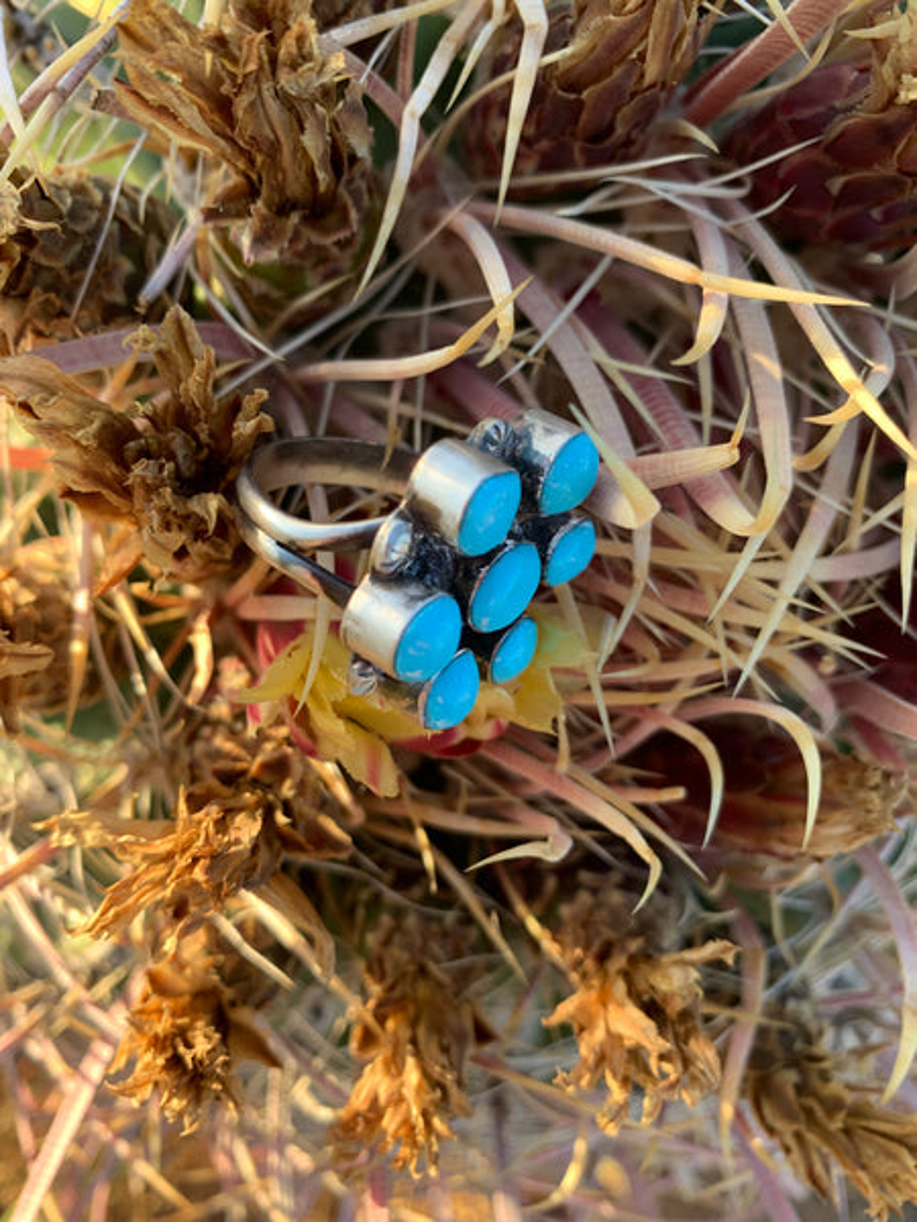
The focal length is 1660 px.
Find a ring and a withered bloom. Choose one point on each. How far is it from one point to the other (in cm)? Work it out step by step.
Ring: pixel (433, 552), depth ≈ 12.1 cm
Withered bloom: pixel (210, 836), depth ≈ 13.8 cm
Offset across the image ≈ 3.0 cm
Depth offset = 13.8 − 12.1 = 1.7 cm
Straight-line distance = √(offset across the image² + depth offset²) = √(3.0² + 1.7²) = 3.4 cm
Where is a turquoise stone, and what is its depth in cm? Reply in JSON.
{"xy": [506, 587], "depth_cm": 12.3}
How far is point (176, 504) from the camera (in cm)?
12.8
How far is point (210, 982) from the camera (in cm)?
15.8
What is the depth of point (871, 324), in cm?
14.9
